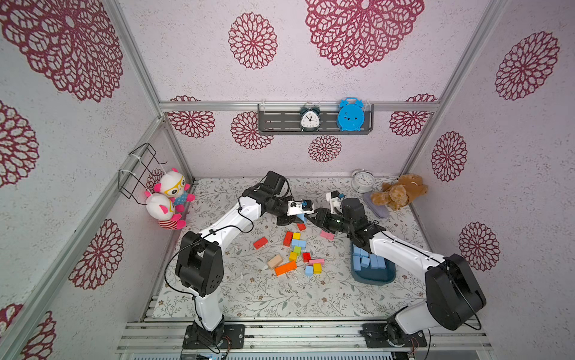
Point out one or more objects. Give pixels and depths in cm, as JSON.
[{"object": "white plush with glasses", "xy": [172, 184], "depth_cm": 94.8}, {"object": "natural wood long block", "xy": [276, 261], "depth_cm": 91.0}, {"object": "brown teddy bear", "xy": [398, 194], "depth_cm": 96.8}, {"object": "long orange block", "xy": [281, 269], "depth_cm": 90.7}, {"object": "aluminium base rail", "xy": [160, 337], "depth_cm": 76.9}, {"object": "red block", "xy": [262, 241], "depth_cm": 99.4}]
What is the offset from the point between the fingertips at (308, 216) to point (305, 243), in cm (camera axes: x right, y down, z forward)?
-0.3, 12.5, 10.7
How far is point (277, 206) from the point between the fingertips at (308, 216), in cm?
16.7
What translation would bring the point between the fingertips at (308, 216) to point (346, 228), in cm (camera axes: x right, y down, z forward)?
11.1, 2.8, -12.9
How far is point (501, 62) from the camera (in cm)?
70.0
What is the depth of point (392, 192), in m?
0.985
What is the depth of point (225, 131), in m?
1.059
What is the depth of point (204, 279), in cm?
48.0
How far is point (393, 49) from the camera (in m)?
0.806
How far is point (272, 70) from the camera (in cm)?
85.6
